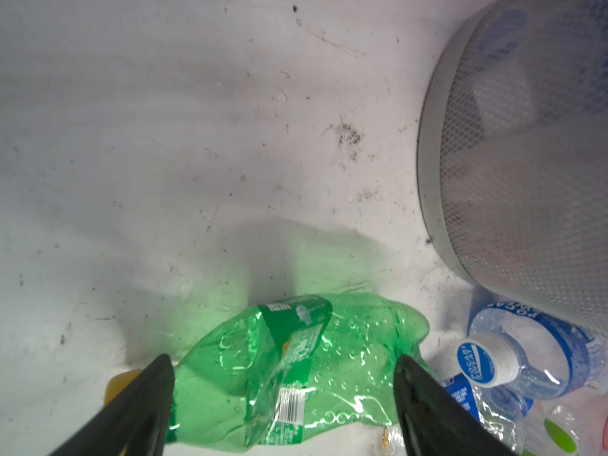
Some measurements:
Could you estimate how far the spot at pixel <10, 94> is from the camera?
Approximately 3.5 in.
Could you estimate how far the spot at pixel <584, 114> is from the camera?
Approximately 4.3 in.
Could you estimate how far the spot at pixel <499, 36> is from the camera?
Approximately 5.6 in.
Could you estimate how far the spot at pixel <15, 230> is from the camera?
Approximately 3.7 in.
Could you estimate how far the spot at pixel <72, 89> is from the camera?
Approximately 3.8 in.
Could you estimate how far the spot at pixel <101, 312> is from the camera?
Approximately 4.4 in.
